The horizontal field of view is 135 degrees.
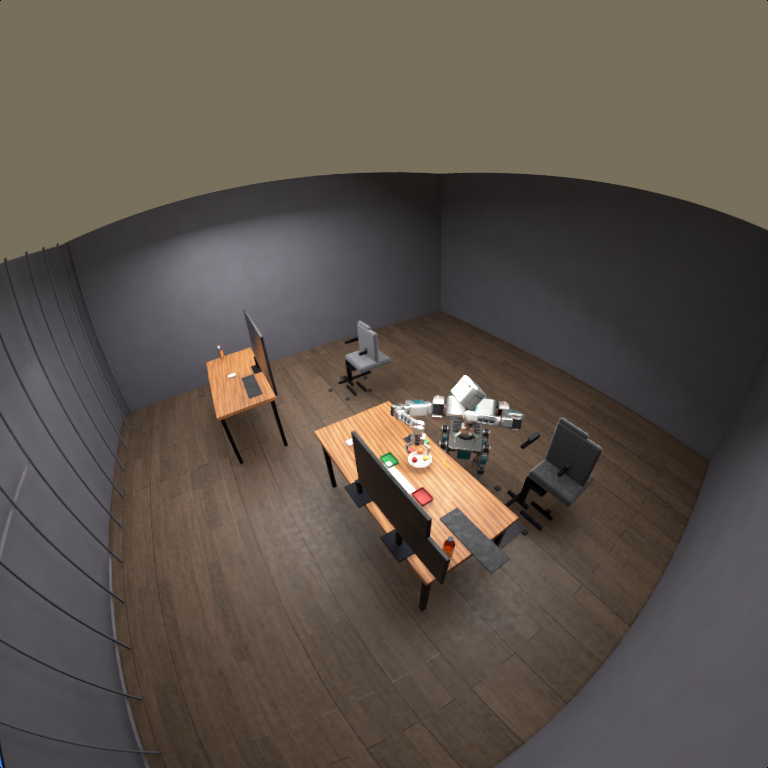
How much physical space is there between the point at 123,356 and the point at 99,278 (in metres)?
1.29

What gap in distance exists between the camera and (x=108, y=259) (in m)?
3.25

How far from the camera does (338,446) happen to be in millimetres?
2646

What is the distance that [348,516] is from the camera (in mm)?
2885

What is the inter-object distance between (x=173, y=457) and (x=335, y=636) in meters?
3.02

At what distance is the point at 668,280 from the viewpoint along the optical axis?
9.181 feet

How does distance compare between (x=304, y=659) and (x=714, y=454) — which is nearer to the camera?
(x=304, y=659)

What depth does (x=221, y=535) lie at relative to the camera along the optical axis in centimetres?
266.1

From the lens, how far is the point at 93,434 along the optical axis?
118.36 inches

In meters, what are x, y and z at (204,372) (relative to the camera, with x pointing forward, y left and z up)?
(4.896, 2.998, 0.192)

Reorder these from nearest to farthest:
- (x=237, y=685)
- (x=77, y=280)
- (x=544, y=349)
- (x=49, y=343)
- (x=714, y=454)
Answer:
(x=237, y=685) → (x=49, y=343) → (x=714, y=454) → (x=77, y=280) → (x=544, y=349)

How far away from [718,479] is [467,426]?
2.87m

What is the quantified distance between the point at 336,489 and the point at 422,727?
2.35 meters

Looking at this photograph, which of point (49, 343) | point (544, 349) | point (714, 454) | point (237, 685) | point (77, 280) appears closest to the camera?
point (237, 685)

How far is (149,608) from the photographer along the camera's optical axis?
1.89m

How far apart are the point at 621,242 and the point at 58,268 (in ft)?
24.76

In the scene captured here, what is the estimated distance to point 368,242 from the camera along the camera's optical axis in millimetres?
5437

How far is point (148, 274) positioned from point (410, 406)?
4216 millimetres

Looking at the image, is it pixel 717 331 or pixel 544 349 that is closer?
pixel 717 331

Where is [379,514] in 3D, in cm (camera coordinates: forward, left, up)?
(207.2, 3.0, -87.5)

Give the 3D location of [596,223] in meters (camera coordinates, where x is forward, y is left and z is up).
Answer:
(3.389, -2.869, 2.167)

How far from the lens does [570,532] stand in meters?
2.48
